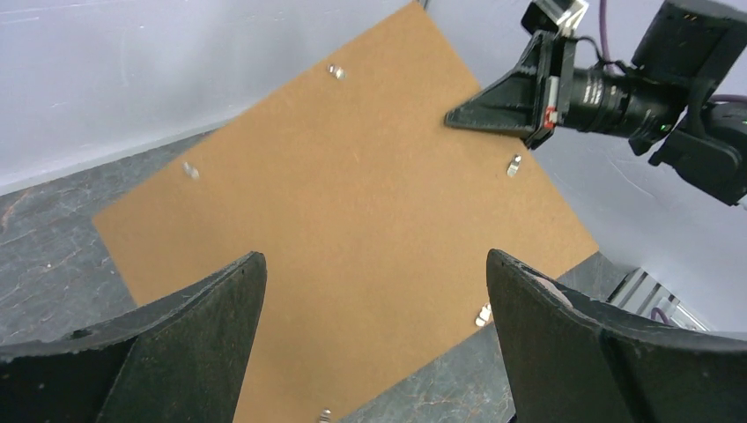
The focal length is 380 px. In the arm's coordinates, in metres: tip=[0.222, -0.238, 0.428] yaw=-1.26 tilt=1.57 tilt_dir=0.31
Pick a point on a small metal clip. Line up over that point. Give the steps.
Small metal clip: at (514, 163)
Where the gripper would land: (319, 406)
Offset right in the picture ≈ 0.150 m
Offset up in the picture ≈ 0.179 m
Picture right, in the arm's axes = (cos(yaw), sin(yaw)) = (cos(-1.26), sin(-1.26)) = (0.306, -0.952)
Picture up, in the arm's axes = (-sin(yaw), cos(yaw)) = (0.952, 0.306)
Move = offset right * picture right + offset up * picture up = 0.150 * (0.306, -0.952) + 0.179 * (0.952, 0.306) = (0.216, -0.088) m
Goal = tip + move = (0.222, -0.238) + (0.216, -0.088) = (0.438, -0.326) m
Distance to move = sqrt(0.216^2 + (-0.088)^2) = 0.233 m
Lined up already (within 0.02 m)? 0.233 >= 0.02, so no
